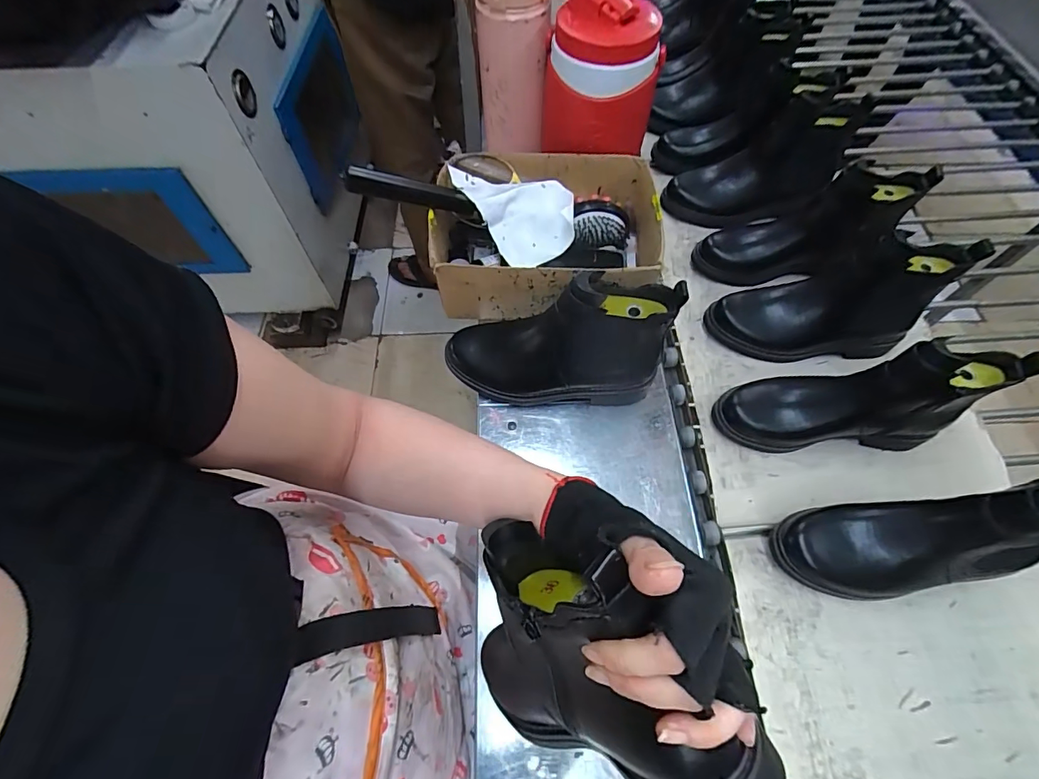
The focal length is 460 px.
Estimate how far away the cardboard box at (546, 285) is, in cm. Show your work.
Opposite edges: (427, 233), (663, 233)
Actual span: about 30.7 cm
Span in pixels = 663 - 427 = 236 px
Depth = focal length * actual span / span in pixels = 460 * 30.7 / 236 = 59.8 cm
